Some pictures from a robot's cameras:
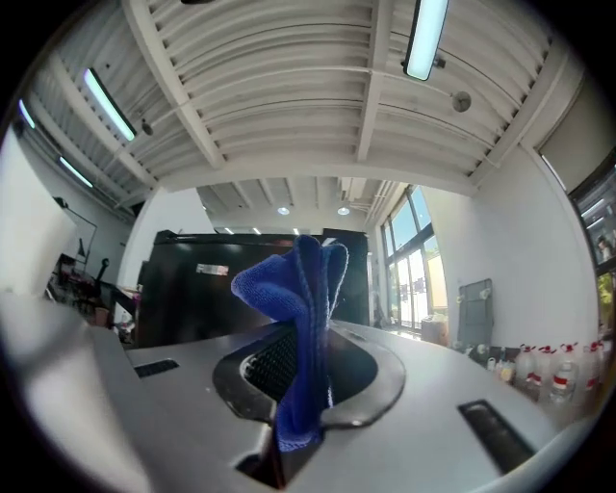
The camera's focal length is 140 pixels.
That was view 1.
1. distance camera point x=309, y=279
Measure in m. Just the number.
0.098
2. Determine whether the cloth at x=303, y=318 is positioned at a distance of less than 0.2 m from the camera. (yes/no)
Yes.
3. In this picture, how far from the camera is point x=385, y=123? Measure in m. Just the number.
1.213
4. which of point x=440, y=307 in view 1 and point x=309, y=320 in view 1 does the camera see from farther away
point x=440, y=307 in view 1
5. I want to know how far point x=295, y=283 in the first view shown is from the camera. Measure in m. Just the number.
0.100
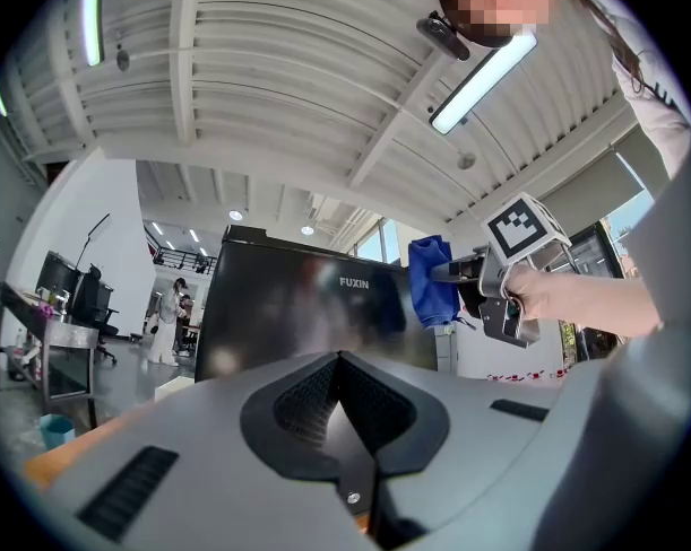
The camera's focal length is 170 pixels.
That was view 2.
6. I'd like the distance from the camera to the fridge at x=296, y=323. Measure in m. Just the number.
0.217
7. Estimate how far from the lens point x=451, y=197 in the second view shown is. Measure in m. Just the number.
2.173
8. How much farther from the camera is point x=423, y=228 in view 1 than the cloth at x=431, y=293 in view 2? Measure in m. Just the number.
3.217
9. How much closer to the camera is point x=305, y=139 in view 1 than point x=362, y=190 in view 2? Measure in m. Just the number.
0.410
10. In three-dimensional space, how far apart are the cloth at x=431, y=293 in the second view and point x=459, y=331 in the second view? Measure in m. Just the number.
2.771
